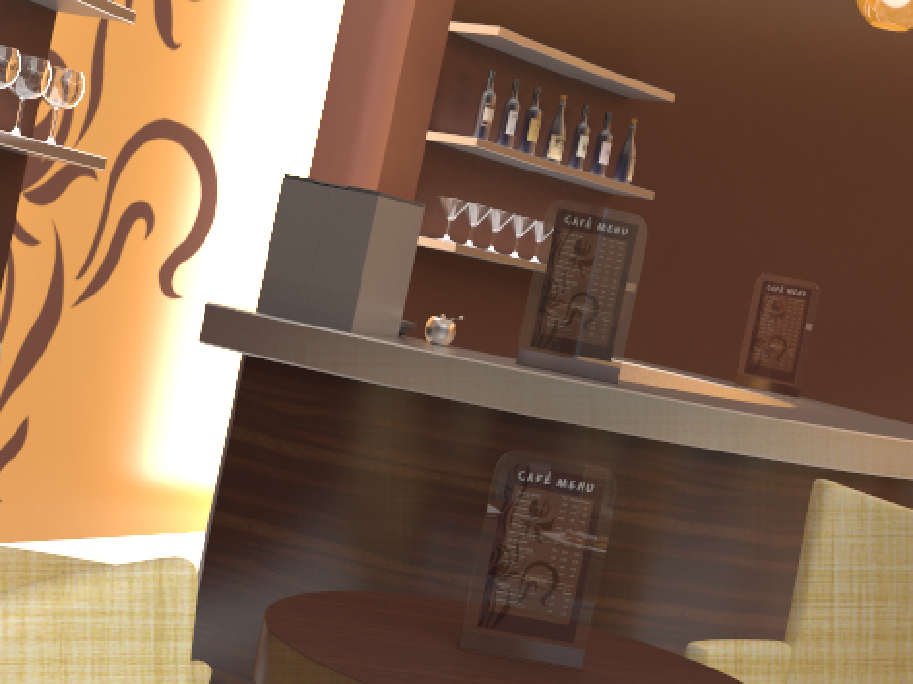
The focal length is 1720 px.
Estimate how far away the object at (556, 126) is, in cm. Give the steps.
Edge pixels: (562, 94), (554, 163)
Actual size ≈ 29.6 cm
Size in pixels = √((562 - 554)² + (163 - 94)²) = 69 px
Distance = focal length × actual size / size in pixels = 1720 × 29.6 / 69 = 737.9 cm
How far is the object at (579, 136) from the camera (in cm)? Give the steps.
Edge pixels: (588, 106), (573, 168)
Actual size ≈ 27.4 cm
Size in pixels = √((588 - 573)² + (168 - 106)²) = 64 px
Distance = focal length × actual size / size in pixels = 1720 × 27.4 / 64 = 736.4 cm
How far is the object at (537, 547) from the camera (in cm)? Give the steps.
Edge pixels: (558, 462), (518, 659)
Actual size ≈ 33.2 cm
Size in pixels = √((558 - 518)² + (659 - 462)²) = 201 px
Distance = focal length × actual size / size in pixels = 1720 × 33.2 / 201 = 284.1 cm
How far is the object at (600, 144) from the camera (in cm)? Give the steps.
Edge pixels: (610, 113), (593, 174)
Actual size ≈ 27.6 cm
Size in pixels = √((610 - 593)² + (174 - 113)²) = 63 px
Distance = focal length × actual size / size in pixels = 1720 × 27.6 / 63 = 753.5 cm
